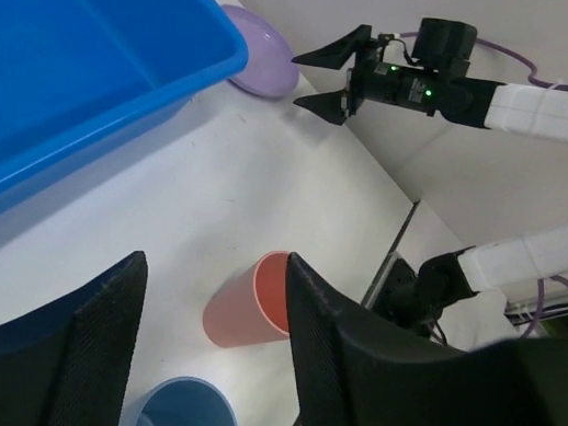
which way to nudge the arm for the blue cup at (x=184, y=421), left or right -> left
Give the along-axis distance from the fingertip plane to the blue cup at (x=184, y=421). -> 1.5 cm
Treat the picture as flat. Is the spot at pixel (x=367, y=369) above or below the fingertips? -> below
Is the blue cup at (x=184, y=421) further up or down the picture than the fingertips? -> down
